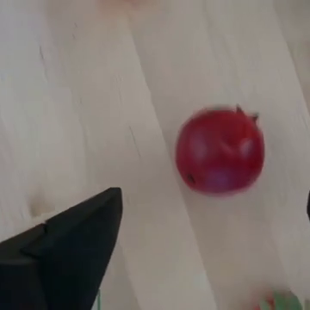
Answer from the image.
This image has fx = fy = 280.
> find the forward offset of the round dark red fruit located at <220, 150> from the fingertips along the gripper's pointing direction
1.3 inches along the approach axis.
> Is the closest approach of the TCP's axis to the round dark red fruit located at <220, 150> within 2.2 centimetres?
yes
